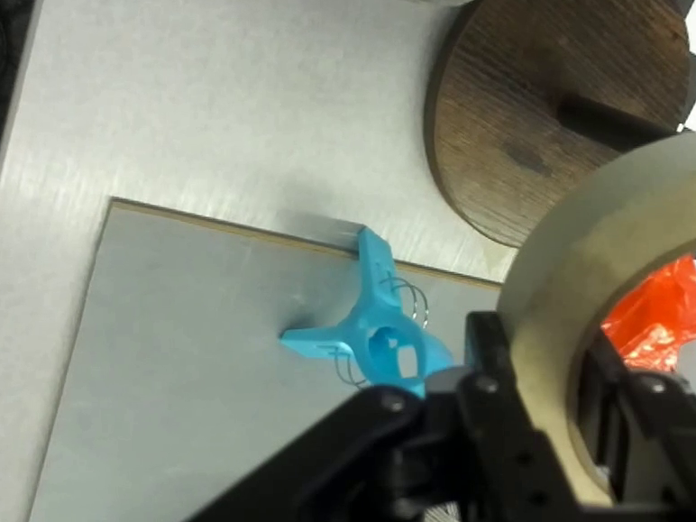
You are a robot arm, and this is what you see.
Q1. Range to pixel (x=454, y=291)?
A1. 41.5 cm

Q2. Range to pixel (x=132, y=435)?
A2. 38.0 cm

Q3. Range to pixel (x=343, y=65)?
A3. 33.2 cm

Q4. Range to pixel (x=586, y=211)?
A4. 13.6 cm

Q5. Range to pixel (x=61, y=372)?
A5. 35.3 cm

Q6. Range to pixel (x=562, y=492)?
A6. 8.8 cm

